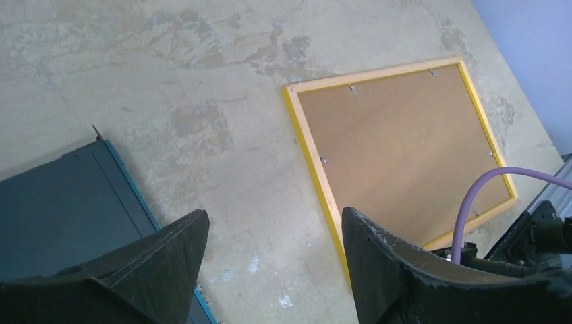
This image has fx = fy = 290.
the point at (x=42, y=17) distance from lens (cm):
36.3
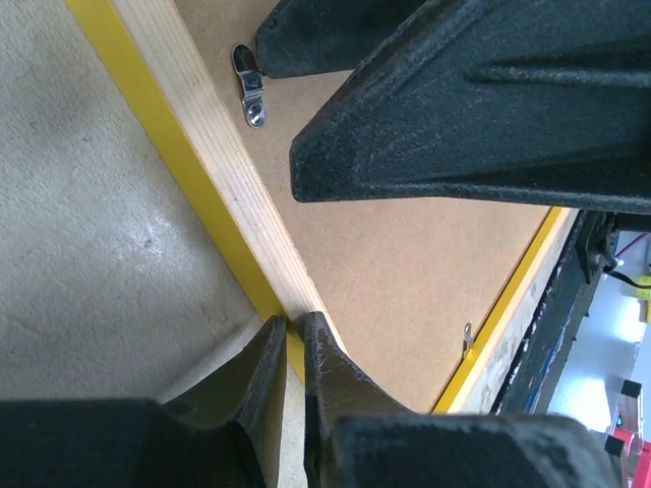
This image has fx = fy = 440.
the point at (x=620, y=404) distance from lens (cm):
81.7
